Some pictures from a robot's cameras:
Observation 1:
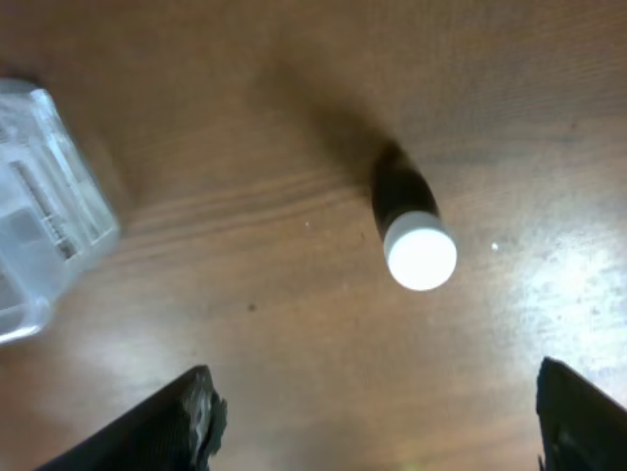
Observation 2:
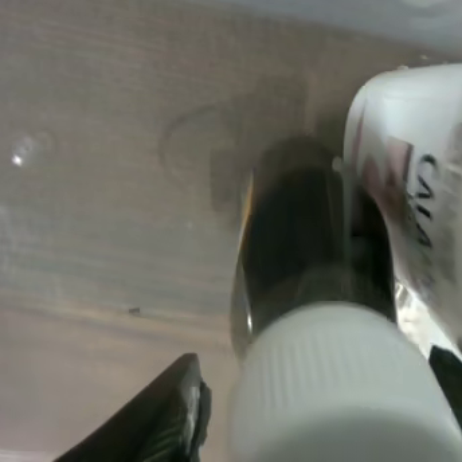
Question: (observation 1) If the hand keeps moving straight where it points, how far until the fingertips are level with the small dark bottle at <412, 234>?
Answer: 87 millimeters.

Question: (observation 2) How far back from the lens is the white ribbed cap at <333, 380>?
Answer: 62 millimeters.

